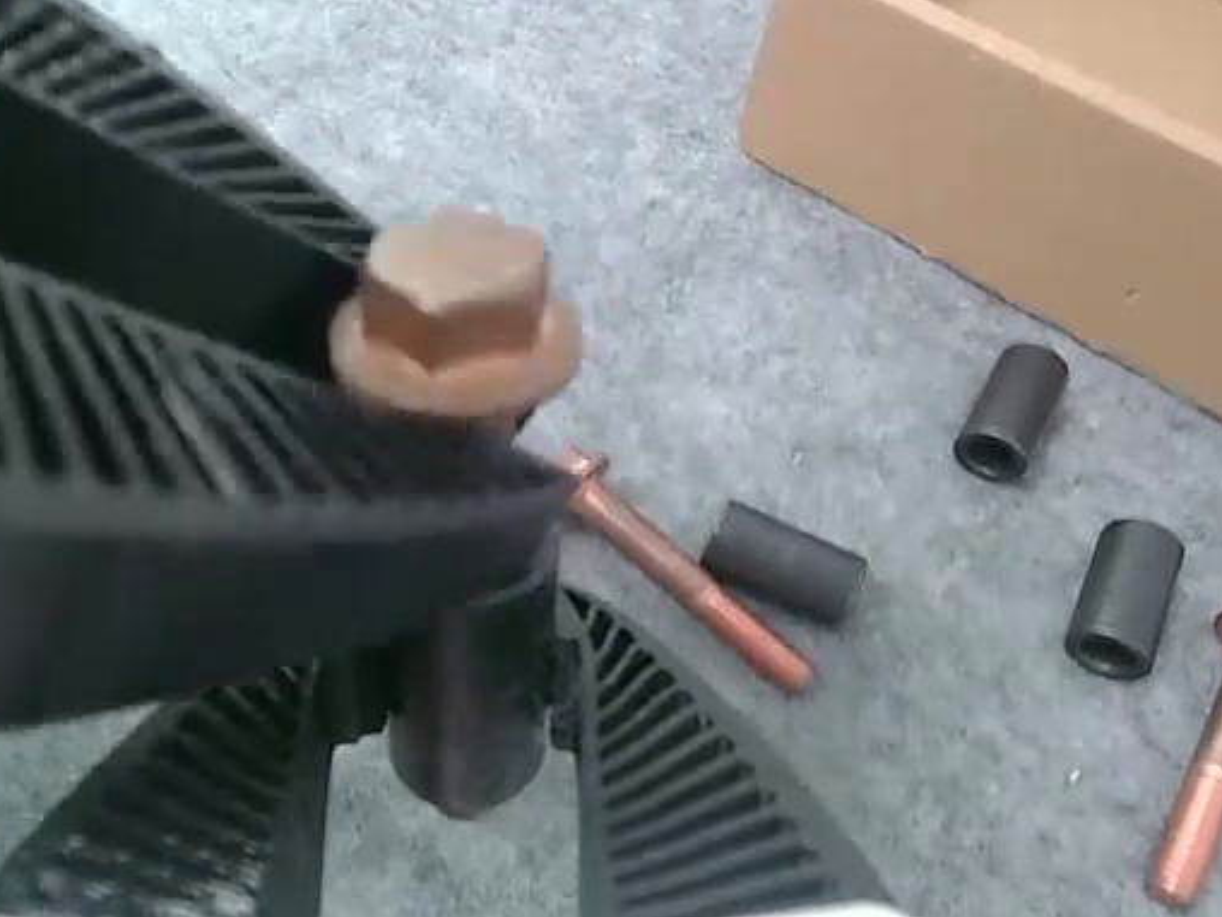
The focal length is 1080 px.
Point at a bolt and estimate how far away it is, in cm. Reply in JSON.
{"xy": [453, 311], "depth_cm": 7.4}
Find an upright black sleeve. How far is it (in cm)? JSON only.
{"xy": [470, 682], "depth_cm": 11.5}
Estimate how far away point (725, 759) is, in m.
0.10
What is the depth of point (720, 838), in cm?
8.9
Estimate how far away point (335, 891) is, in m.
0.21
